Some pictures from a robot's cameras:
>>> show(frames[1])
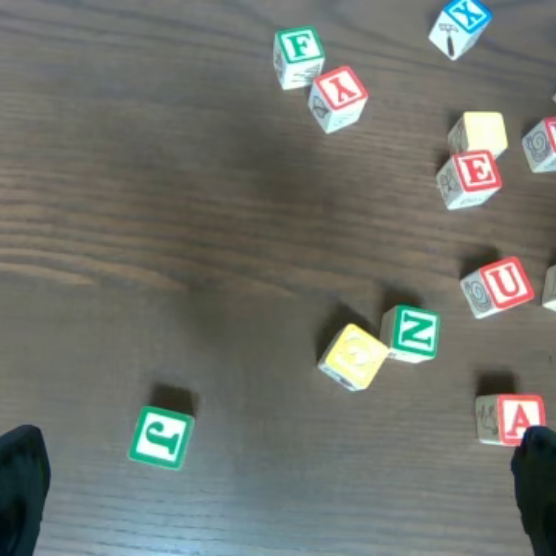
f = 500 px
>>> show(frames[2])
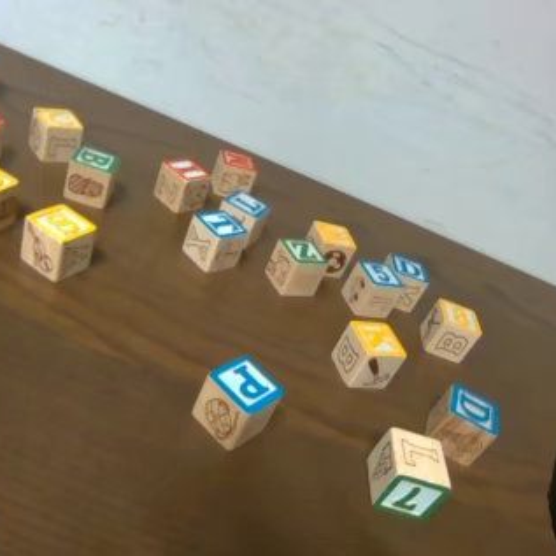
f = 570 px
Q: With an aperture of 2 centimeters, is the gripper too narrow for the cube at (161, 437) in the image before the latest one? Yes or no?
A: yes
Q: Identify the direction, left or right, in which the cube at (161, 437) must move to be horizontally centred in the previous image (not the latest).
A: right
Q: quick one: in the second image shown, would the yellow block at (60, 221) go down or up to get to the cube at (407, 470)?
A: down
